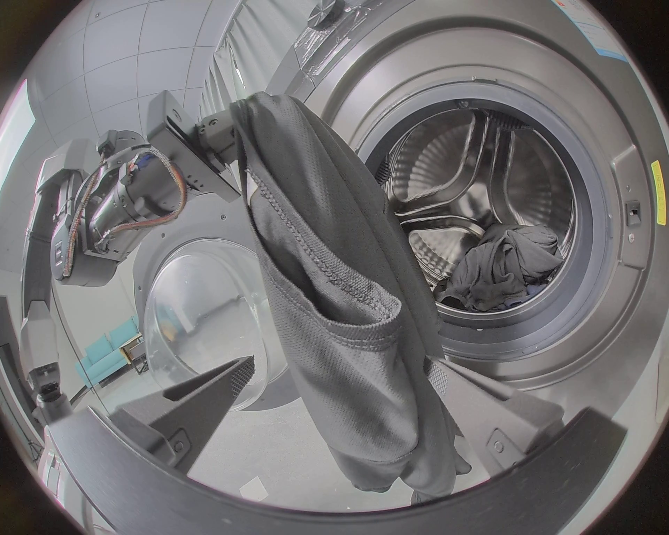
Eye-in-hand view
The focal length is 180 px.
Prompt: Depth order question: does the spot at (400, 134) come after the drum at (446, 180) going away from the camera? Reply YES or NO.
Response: NO

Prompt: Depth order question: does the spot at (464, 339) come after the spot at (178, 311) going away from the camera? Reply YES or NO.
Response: NO

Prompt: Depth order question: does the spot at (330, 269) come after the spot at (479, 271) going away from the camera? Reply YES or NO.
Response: NO

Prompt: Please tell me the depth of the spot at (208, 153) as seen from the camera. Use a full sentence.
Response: The spot at (208, 153) sits 10.2 cm from the camera.

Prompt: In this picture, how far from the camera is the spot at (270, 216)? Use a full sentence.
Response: From the lens, the spot at (270, 216) is about 8.7 cm away.

